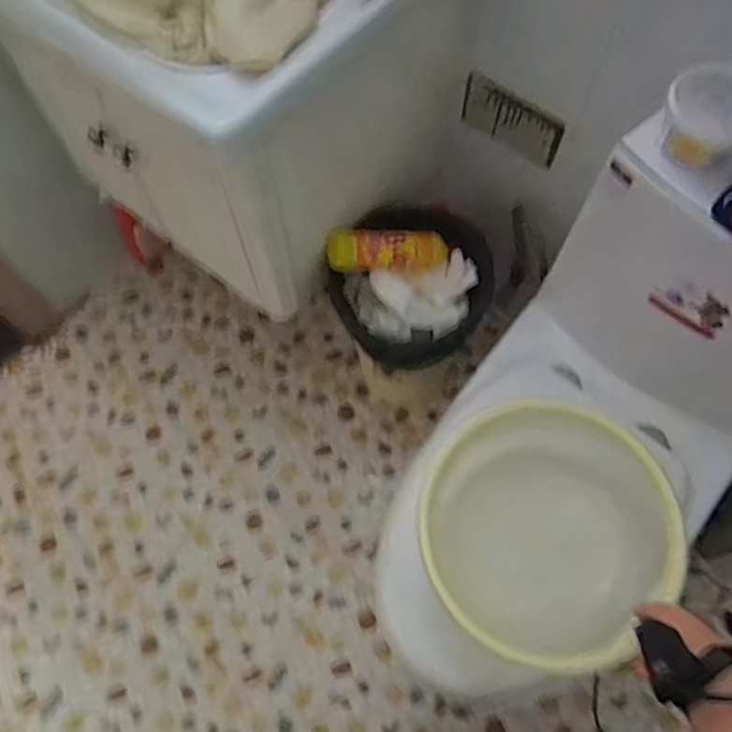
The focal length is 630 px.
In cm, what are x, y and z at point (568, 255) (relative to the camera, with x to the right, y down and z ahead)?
(29.3, -16.0, 90.8)

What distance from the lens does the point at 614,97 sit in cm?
88.0

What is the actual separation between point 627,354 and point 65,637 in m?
1.140

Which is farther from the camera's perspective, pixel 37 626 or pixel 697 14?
pixel 37 626

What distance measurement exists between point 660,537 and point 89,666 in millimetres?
1043

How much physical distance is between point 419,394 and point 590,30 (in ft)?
2.477

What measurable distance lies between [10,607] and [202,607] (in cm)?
37.8

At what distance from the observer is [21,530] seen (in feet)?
4.214

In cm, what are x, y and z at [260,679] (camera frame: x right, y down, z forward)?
(-19.6, 58.3, 117.1)

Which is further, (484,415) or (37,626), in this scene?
(37,626)

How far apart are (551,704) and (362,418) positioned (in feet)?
2.112

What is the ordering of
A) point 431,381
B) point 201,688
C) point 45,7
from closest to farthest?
point 45,7, point 201,688, point 431,381

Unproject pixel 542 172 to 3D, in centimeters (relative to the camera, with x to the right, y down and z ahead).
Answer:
(29.2, -32.0, 104.0)

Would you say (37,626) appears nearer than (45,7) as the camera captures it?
No

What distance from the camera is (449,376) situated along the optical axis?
137.3 centimetres

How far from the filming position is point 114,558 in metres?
1.264

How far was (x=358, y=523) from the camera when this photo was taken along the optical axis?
128.2 cm

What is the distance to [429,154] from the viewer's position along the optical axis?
1143mm

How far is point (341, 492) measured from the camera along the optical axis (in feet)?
4.264

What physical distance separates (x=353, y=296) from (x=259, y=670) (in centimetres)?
71.9

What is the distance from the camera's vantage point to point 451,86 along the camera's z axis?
1017mm

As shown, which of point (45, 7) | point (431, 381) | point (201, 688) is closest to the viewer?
point (45, 7)

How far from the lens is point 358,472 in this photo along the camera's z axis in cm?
131.7
